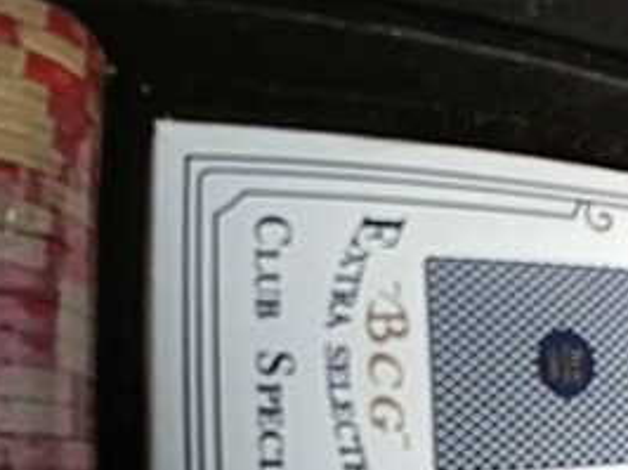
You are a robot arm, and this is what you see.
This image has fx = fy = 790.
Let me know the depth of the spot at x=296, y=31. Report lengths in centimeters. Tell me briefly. Approximately 9.8 cm.
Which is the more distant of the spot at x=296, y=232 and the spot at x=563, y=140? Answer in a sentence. That's the spot at x=563, y=140.
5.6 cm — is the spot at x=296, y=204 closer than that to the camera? no
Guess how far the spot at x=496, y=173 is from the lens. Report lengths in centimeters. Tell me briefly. 11.0 cm, roughly.
